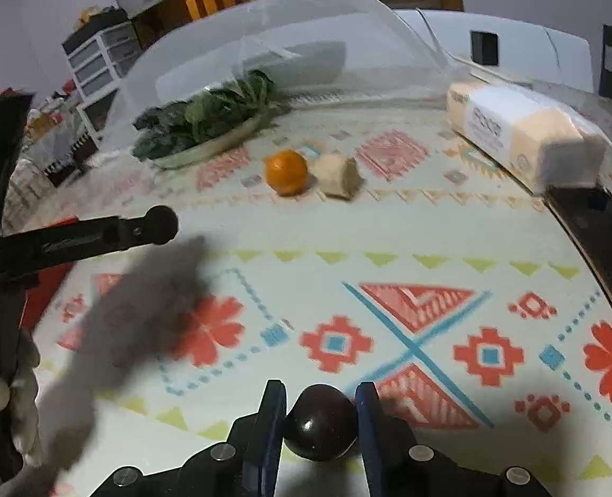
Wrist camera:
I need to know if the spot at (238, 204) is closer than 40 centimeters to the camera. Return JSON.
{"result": true}
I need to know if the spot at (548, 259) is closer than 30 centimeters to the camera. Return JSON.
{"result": true}
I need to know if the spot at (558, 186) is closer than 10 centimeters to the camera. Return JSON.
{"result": false}
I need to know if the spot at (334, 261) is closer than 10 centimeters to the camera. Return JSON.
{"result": false}
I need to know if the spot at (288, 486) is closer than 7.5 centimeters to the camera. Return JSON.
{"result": false}
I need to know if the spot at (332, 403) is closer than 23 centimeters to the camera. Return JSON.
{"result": true}
